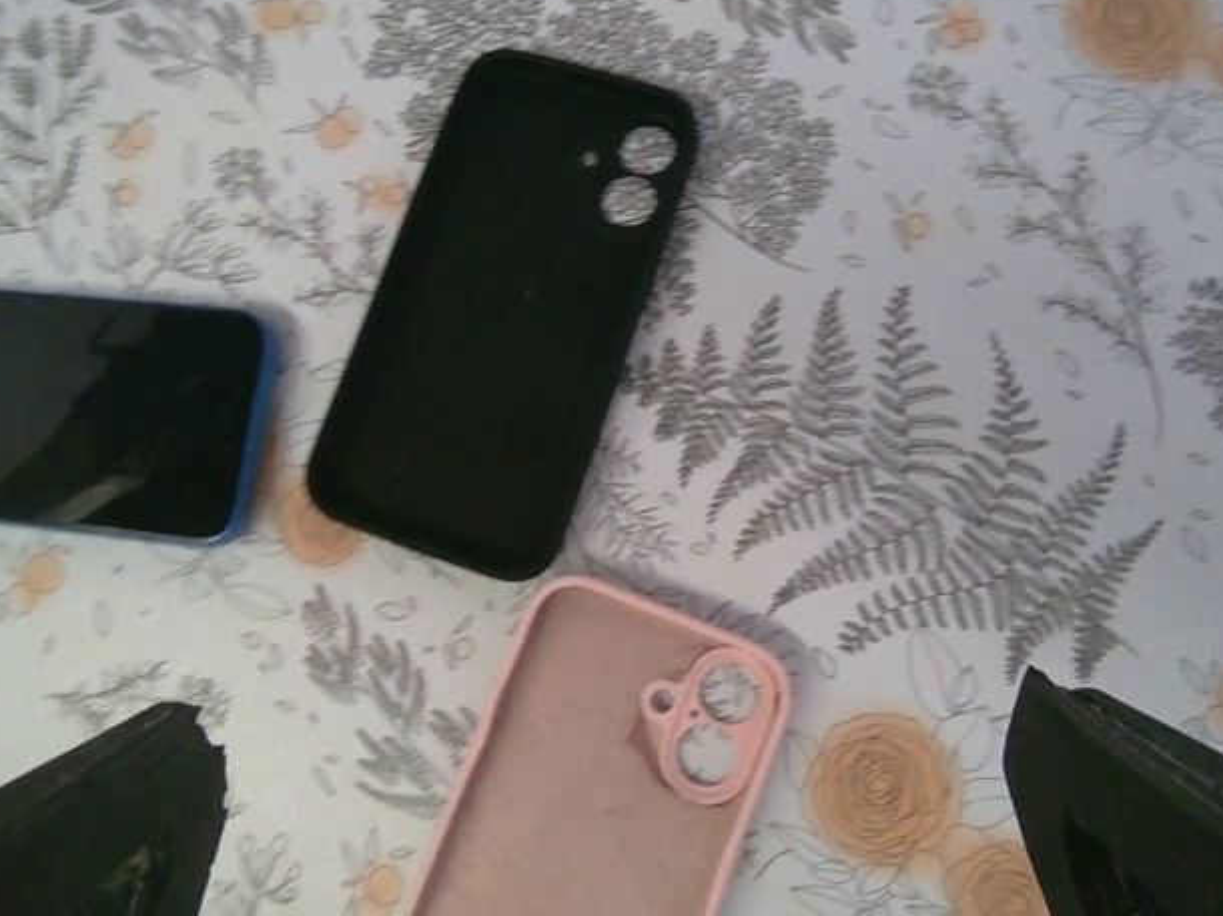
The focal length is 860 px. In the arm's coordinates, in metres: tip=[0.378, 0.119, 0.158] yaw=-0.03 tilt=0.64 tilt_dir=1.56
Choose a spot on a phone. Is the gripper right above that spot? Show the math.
Phone: at (17, 405)
Going straight down, the gripper lands at: (648, 666)
Gap right in the image ≈ -0.190 m
Gap up in the image ≈ 0.076 m
Image right, in the arm's axes = (cos(yaw), sin(yaw)) = (cos(-0.03), sin(-0.03)) = (1.000, -0.030)
Image up, in the arm's axes = (-sin(yaw), cos(yaw)) = (0.030, 1.000)
Move = gap right · image right + gap up · image up = -0.190 · (1.000, -0.030) + 0.076 · (0.030, 1.000) = (-0.188, 0.082) m
New position = tip + move = (0.378, 0.119) + (-0.188, 0.082) = (0.190, 0.201) m
Length of the move = √((-0.188)² + 0.082²) = 0.205 m
Lined up (within 0.02 m)? 0.205 ≥ 0.02, so no
